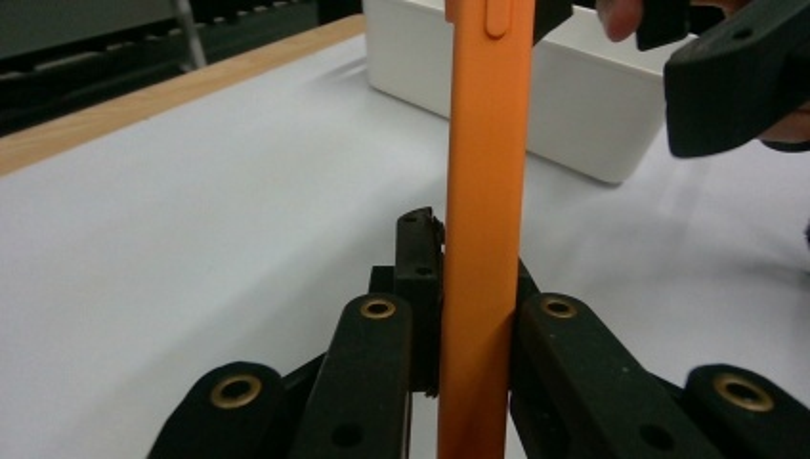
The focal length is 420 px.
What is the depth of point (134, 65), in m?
1.739
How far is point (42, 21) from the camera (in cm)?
125.8
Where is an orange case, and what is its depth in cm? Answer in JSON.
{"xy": [493, 21], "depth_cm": 6.8}
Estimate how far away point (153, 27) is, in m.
1.824
